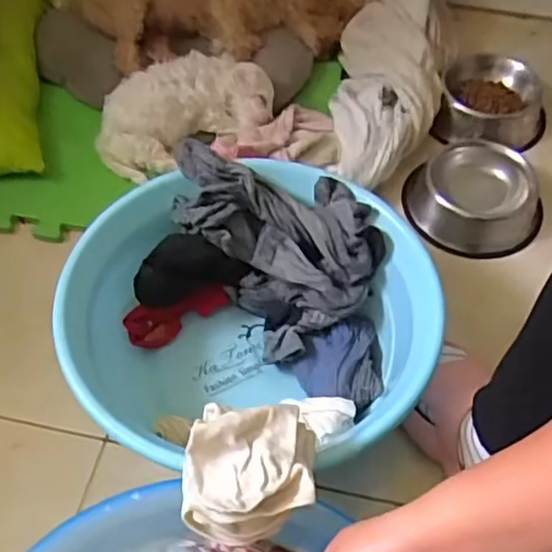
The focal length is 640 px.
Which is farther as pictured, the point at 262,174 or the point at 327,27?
the point at 327,27

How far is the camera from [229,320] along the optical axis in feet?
2.377

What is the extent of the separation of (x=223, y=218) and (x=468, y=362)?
0.936 ft

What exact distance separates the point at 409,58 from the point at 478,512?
2.340 feet

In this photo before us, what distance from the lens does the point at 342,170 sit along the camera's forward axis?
2.728ft

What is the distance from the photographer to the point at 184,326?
71.6cm

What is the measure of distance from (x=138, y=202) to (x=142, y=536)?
0.328 meters

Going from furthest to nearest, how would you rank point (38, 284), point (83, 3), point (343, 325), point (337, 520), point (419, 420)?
point (83, 3), point (38, 284), point (343, 325), point (419, 420), point (337, 520)

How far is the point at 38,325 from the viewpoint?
2.395 feet

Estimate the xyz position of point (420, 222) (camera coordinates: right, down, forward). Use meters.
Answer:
(0.180, -0.062, 0.828)

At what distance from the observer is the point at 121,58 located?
3.027ft

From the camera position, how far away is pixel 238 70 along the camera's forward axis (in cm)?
84.9

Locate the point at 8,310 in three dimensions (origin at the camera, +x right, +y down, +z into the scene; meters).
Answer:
(-0.312, 0.043, 0.739)

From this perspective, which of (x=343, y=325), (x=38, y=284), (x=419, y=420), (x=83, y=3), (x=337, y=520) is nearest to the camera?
(x=337, y=520)

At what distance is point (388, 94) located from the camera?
0.901 m

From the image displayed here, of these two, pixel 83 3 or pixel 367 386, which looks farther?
pixel 83 3

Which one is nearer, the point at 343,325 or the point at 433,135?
the point at 343,325

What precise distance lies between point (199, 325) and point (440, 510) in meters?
0.422

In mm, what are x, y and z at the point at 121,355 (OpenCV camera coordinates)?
(-156, 82, 639)

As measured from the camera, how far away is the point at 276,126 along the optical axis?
2.826 ft

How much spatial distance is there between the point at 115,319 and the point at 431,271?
1.039 feet

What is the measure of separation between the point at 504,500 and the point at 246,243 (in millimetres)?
408

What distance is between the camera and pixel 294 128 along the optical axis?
870 millimetres
